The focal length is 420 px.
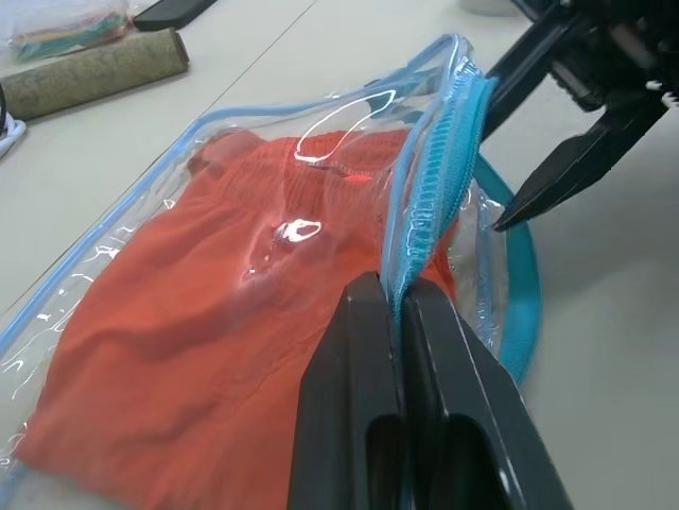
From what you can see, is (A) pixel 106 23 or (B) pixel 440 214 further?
(A) pixel 106 23

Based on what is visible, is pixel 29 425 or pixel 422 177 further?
pixel 29 425

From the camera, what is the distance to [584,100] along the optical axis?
0.173 metres

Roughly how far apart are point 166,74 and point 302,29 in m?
0.164

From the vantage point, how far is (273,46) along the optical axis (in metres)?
0.458

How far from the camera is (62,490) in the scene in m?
0.159

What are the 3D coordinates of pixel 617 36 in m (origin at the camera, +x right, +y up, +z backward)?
(0.101, 0.080, -0.149)

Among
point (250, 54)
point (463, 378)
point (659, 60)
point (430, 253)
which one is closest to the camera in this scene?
point (463, 378)

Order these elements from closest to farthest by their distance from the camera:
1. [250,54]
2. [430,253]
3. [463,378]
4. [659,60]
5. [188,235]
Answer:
[463,378], [430,253], [659,60], [188,235], [250,54]

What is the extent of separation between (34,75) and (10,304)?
27.2 centimetres

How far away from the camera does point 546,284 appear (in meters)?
0.194

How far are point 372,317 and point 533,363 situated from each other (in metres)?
0.132

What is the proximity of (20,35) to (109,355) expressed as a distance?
0.554 m

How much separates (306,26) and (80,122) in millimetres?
268

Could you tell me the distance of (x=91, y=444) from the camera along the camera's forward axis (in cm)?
15.4

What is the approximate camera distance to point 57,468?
0.161 m

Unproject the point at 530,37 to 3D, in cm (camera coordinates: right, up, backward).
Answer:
(7.3, 8.4, -15.8)

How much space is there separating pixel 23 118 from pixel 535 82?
0.468m

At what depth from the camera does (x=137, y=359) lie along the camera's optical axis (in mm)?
172

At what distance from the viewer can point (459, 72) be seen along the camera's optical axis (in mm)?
118

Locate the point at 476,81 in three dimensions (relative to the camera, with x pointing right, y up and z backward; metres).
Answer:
(0.038, 0.048, -0.113)

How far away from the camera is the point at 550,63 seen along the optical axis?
16.0cm

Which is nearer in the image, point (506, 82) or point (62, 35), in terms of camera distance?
point (506, 82)
